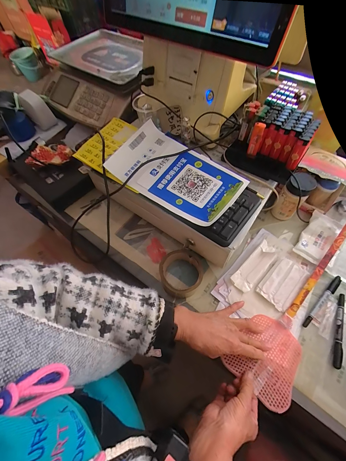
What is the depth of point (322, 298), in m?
0.413
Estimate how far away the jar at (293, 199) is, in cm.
47.7
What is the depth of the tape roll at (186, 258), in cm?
44.3
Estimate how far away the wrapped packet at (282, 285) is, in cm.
43.3
